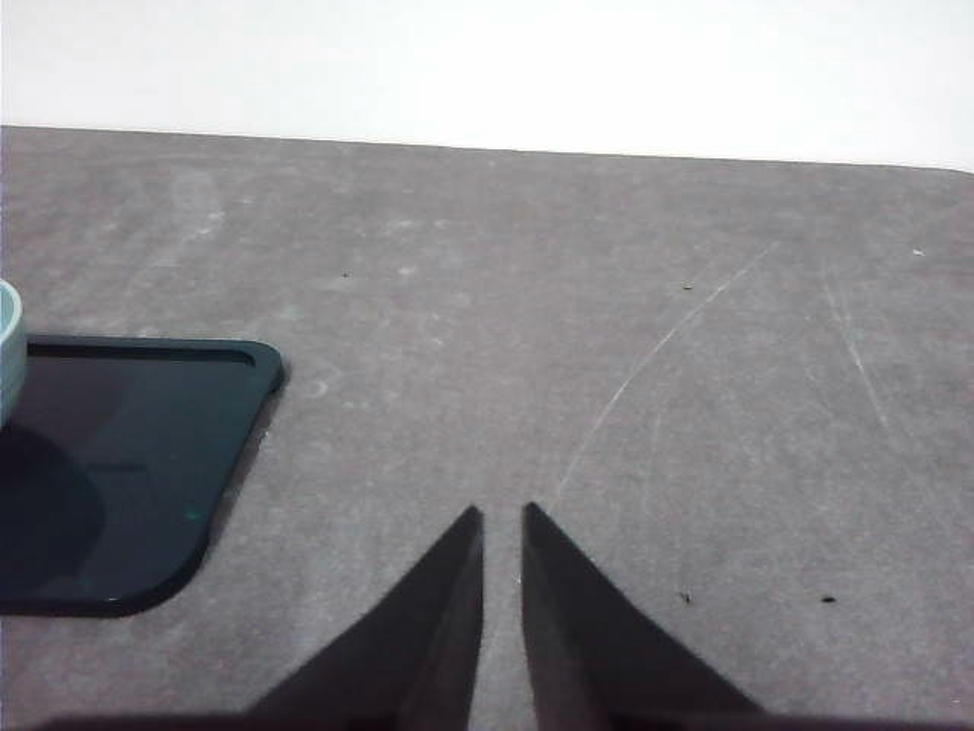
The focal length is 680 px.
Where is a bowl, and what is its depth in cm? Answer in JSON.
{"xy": [11, 311], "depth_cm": 28.4}
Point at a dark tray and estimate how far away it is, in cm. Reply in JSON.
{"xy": [124, 440], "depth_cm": 30.0}
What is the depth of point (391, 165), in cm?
64.0
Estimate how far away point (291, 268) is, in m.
0.455
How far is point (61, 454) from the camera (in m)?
0.292
